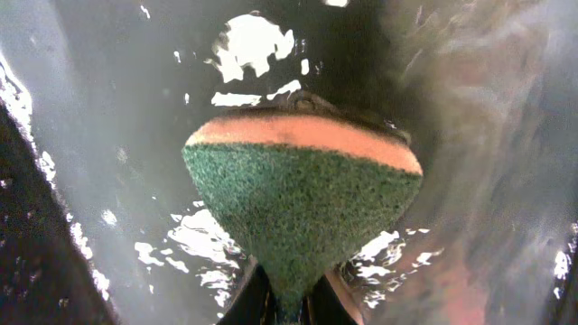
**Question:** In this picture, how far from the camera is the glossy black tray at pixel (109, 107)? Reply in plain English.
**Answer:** Its depth is about 0.090 metres.

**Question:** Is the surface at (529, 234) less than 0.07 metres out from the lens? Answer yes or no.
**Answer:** No.

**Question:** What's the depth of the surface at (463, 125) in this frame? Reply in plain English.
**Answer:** Maybe 0.084 metres.

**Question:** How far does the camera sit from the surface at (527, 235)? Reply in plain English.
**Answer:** About 0.097 metres from the camera.

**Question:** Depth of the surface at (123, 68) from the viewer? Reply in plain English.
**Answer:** It's 0.085 metres away.

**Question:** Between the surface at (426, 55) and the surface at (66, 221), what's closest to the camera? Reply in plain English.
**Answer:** The surface at (426, 55) sits closer.

